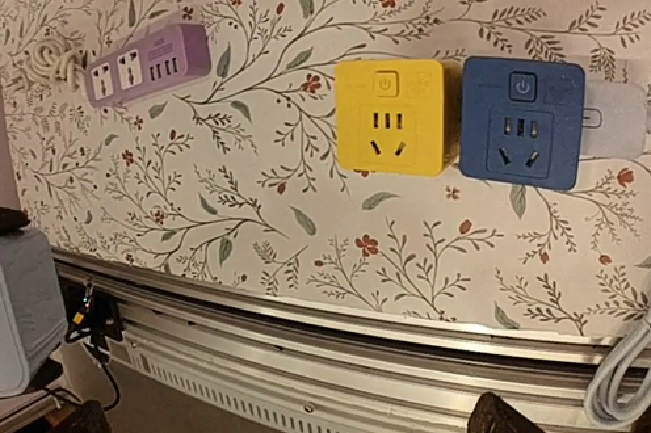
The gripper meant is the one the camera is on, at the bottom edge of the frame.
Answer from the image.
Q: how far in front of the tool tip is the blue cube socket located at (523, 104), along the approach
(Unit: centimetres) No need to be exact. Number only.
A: 12
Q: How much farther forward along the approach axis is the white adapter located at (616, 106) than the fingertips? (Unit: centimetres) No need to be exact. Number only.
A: 14
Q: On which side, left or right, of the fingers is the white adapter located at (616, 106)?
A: right
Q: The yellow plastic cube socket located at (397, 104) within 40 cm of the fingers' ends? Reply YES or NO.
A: YES
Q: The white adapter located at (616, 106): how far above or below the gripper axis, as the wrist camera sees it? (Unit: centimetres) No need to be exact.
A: up by 5
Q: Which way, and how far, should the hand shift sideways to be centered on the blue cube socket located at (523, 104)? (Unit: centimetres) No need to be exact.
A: right by 11
